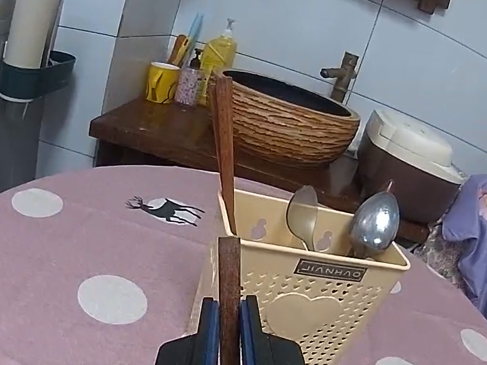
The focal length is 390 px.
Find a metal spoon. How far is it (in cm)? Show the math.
Location: (300, 215)
Opposite edges: (299, 239), (304, 186)
Span in pixels = √((304 - 299)² + (239 - 186)²) = 53 px
Physical span ≈ 4.0 cm
Depth = focal length × physical span / span in pixels = 390 × 4.0 / 53 = 29.4 cm
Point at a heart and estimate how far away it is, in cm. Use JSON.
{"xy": [290, 314], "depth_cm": 26.6}
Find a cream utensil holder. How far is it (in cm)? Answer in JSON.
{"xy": [318, 297], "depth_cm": 26.0}
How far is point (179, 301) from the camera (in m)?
0.39
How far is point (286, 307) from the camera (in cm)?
26.2
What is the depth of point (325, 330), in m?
0.28
